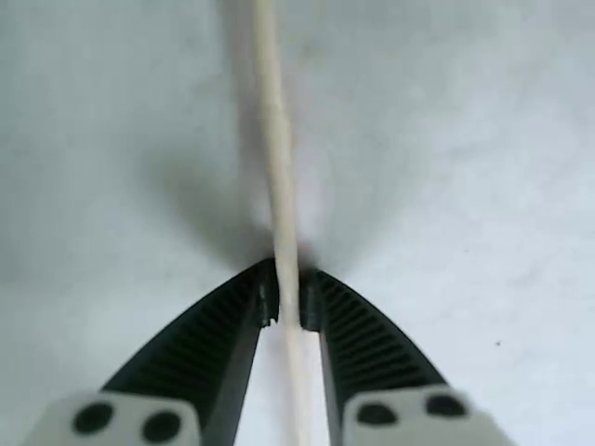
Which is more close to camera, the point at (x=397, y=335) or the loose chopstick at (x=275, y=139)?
point at (x=397, y=335)
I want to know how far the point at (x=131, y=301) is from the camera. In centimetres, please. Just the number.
15.2
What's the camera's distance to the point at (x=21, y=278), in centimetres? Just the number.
14.8
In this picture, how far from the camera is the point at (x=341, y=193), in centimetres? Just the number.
13.1
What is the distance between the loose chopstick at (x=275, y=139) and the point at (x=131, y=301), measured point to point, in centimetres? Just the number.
8.1
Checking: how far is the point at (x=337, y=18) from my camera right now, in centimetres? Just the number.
10.8
